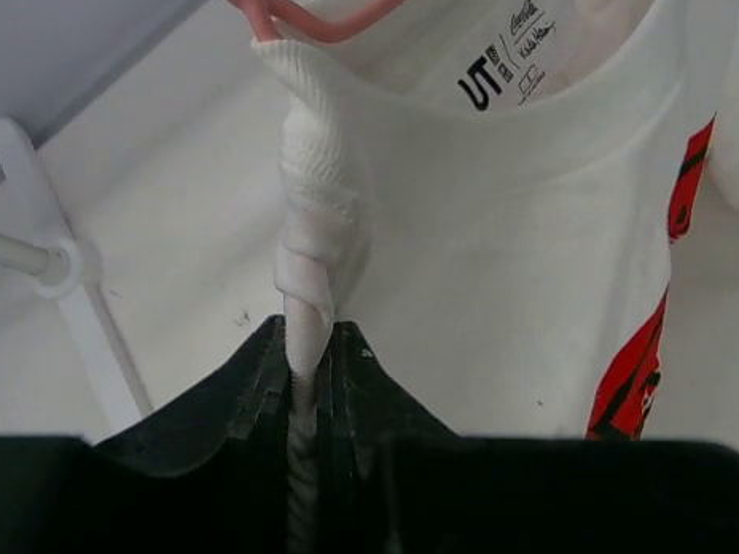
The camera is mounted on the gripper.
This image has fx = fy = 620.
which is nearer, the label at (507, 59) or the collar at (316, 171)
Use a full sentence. Of the label at (507, 59) and the collar at (316, 171), the camera is closer to the collar.
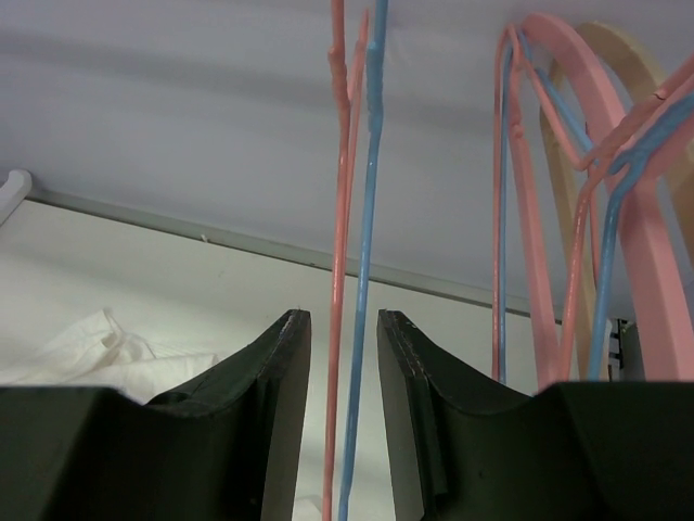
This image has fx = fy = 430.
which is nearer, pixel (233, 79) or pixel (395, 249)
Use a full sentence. Of pixel (233, 79) and pixel (395, 249), the camera is closer to pixel (233, 79).
